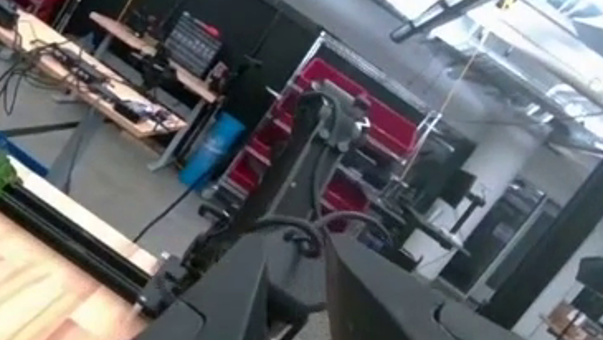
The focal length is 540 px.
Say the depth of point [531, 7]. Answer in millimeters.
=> The camera is 4125 mm from point [531, 7].
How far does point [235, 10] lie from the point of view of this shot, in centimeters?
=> It's about 466.4 cm away.
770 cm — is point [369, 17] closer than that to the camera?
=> yes
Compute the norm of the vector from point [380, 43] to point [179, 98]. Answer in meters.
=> Looks like 1.796 m.
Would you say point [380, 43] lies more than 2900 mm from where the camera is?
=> yes
